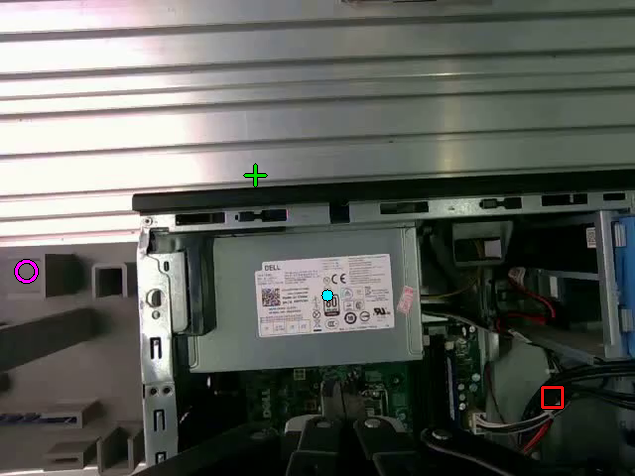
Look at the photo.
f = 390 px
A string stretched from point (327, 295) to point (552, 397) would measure 8.9 inches.
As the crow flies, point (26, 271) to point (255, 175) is 9.2 inches.
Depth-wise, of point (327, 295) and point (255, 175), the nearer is point (327, 295).
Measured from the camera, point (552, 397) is 12.4 inches away.
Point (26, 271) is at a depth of 14.5 inches.
